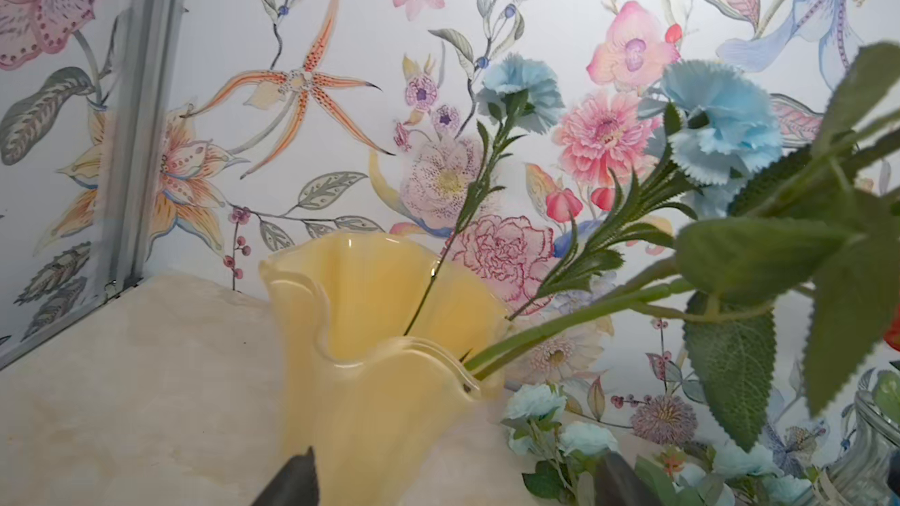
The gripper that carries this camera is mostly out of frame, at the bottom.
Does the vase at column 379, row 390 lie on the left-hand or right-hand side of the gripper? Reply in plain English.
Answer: To grasp the vase at column 379, row 390, the jaws have to slide left.
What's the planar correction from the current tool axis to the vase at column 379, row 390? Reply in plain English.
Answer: The in-plane displacement from the gripper axis to the vase at column 379, row 390 amounts to 3.7 cm left and 7.5 cm down.
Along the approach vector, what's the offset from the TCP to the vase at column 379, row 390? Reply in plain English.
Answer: Along the gripper's pointing direction, the vase at column 379, row 390 lies ahead of the fingertips by 9.7 cm.
